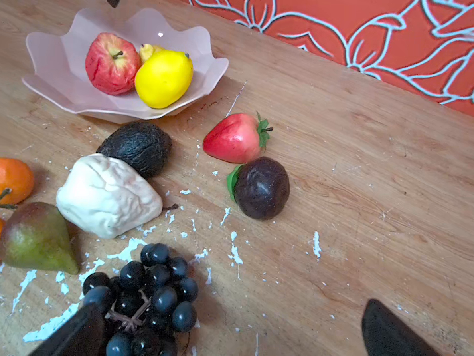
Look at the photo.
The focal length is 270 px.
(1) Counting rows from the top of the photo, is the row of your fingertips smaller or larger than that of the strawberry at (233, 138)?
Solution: The row number is larger for the fingertips.
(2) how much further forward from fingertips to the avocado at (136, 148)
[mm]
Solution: Along the gripper's pointing direction, the avocado at (136, 148) lies ahead of the fingertips by 190 mm.
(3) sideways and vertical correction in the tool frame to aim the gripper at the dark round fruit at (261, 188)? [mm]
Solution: The alignment correction needed for the dark round fruit at (261, 188) in gripper coordinates is 26 mm right and 51 mm down.
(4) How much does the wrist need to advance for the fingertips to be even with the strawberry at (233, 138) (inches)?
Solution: The along-axis distance from the fingertips to the strawberry at (233, 138) works out to 9.4 in.
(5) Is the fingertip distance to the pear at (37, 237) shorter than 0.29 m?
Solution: yes
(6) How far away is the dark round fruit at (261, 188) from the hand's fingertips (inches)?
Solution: The dark round fruit at (261, 188) lies roughly 6.8 in from the fingertips.
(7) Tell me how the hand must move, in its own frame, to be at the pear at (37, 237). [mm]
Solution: The hand-frame displacement from the fingertips to the pear at (37, 237) is 155 mm left, 55 mm down and 100 mm forward.
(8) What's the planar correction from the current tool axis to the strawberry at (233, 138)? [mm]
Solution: The alignment correction needed for the strawberry at (233, 138) in the gripper frame is 3 mm left and 31 mm down.
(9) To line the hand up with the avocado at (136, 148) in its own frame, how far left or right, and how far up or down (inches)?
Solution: The in-plane displacement from the gripper axis to the avocado at (136, 148) amounts to 4.0 in left and 0.9 in down.
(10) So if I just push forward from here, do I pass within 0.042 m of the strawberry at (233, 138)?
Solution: yes
